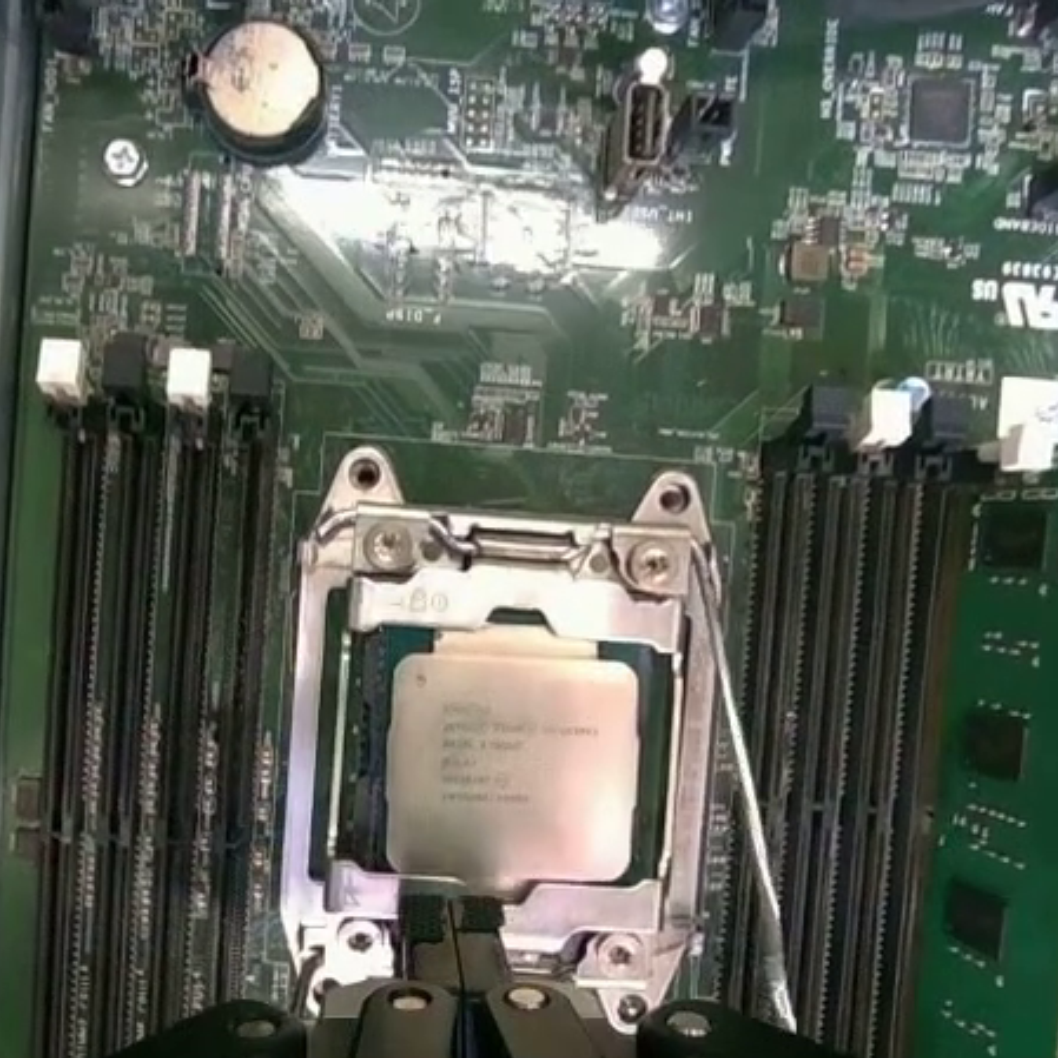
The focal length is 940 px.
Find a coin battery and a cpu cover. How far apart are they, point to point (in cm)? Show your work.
Coin battery: pixel (255, 88), depth ≈ 15.9 cm
Cpu cover: pixel (319, 781), depth ≈ 16.6 cm
Difference across the image ≈ 12.0 cm
Depth difference = 16.6 - 15.9 = 0.7 cm
Straight-line distance = √(difference across the image² + depth difference²) = √(12.0² + 0.7²) = 12.0 cm
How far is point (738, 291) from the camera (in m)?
0.169
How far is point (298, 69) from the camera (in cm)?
15.9
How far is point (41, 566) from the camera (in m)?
0.164
